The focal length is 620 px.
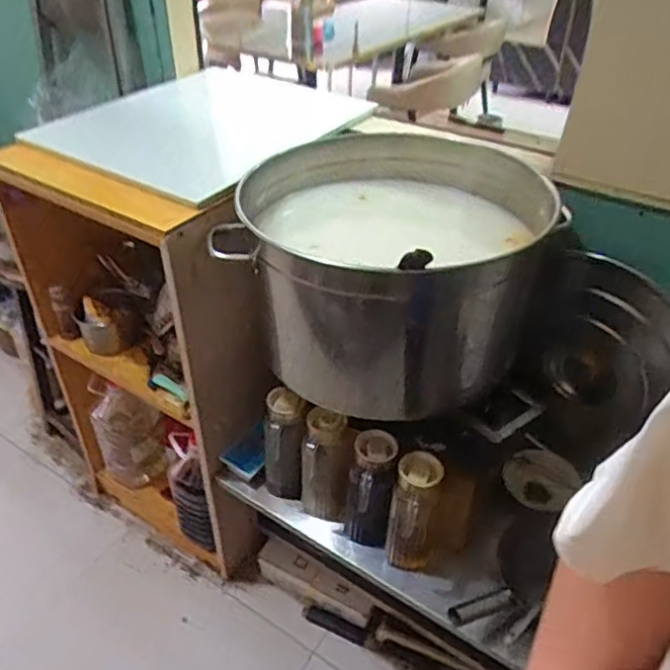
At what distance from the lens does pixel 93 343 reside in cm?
132.2

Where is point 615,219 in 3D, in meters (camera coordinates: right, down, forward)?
(0.462, -0.190, 1.014)

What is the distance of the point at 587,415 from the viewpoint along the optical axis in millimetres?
1274

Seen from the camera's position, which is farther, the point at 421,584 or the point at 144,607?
the point at 144,607

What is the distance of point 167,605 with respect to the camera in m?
1.476

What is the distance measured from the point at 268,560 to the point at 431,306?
2.633 feet

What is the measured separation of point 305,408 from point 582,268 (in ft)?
1.738

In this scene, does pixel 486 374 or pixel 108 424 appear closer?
pixel 486 374

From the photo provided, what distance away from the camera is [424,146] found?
1173 millimetres

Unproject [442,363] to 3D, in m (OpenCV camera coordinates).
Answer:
(0.186, 0.049, 1.069)

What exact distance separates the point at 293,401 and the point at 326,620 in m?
0.636

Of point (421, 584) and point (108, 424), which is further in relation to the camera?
point (108, 424)

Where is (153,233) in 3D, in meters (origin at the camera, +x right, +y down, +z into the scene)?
(-0.282, -0.157, 0.956)

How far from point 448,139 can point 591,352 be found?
480 mm

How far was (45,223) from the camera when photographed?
128.6cm

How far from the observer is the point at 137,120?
1510 millimetres

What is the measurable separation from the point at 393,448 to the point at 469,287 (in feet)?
1.068

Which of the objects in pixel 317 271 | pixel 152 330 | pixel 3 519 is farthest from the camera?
pixel 3 519

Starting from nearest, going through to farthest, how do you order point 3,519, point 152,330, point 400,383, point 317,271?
point 317,271, point 400,383, point 152,330, point 3,519

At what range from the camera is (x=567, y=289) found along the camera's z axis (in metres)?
1.058

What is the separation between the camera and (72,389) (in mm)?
1489

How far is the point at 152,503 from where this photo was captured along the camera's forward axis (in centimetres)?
156.1

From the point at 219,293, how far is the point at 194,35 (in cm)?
75.6
